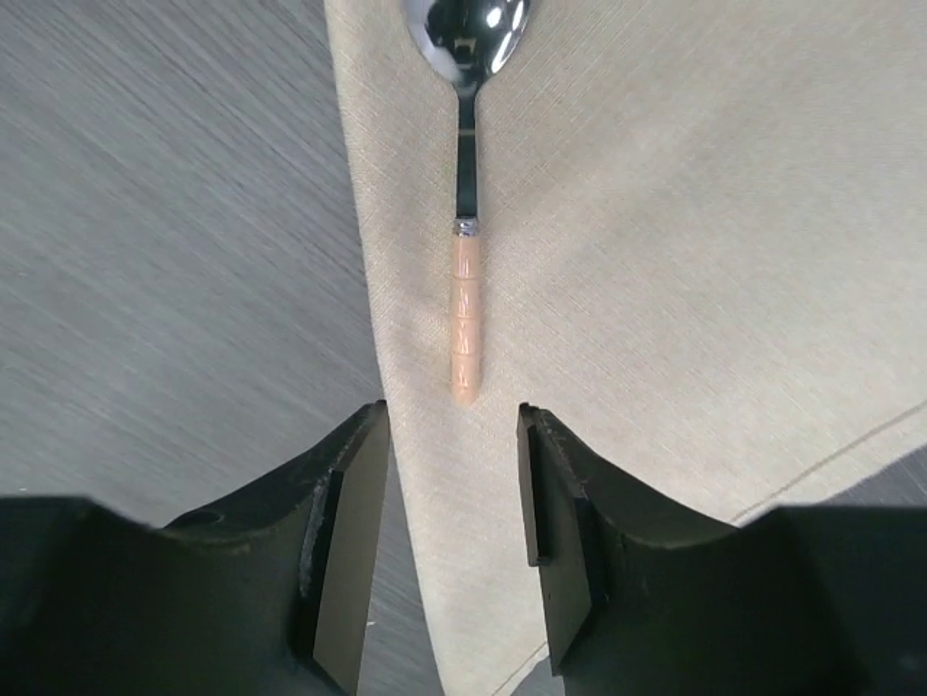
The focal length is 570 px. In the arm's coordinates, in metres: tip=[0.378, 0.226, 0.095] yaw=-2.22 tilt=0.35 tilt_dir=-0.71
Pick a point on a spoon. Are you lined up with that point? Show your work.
Spoon: pixel (468, 36)
Going straight down, the gripper lands at: (454, 296)
Offset right in the picture ≈ 0.005 m
Offset up in the picture ≈ 0.086 m
Picture right, in the arm's axes = (cos(yaw), sin(yaw)) = (cos(-2.22), sin(-2.22)) = (-0.605, -0.797)
Picture up, in the arm's axes = (-sin(yaw), cos(yaw)) = (0.797, -0.605)
Move = offset right · picture right + offset up · picture up = 0.005 · (-0.605, -0.797) + 0.086 · (0.797, -0.605) = (0.066, -0.056) m
Goal = tip + move = (0.378, 0.226) + (0.066, -0.056) = (0.444, 0.170) m
Distance to move = √(0.066² + (-0.056)²) = 0.087 m
Lined up (within 0.02 m)? 0.087 ≥ 0.02, so no
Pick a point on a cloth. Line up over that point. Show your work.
Cloth: pixel (703, 167)
Going straight down, the gripper lands at: (454, 296)
Offset right in the picture ≈ 0.084 m
Offset up in the picture ≈ 0.048 m
Picture right, in the arm's axes = (cos(yaw), sin(yaw)) = (cos(-2.22), sin(-2.22)) = (-0.605, -0.797)
Picture up, in the arm's axes = (-sin(yaw), cos(yaw)) = (0.797, -0.605)
Move = offset right · picture right + offset up · picture up = 0.084 · (-0.605, -0.797) + 0.048 · (0.797, -0.605) = (-0.013, -0.096) m
Goal = tip + move = (0.378, 0.226) + (-0.013, -0.096) = (0.365, 0.130) m
Distance to move = √((-0.013)² + (-0.096)²) = 0.097 m
Lined up before moving (within 0.02 m)? 0.097 ≥ 0.02, so no
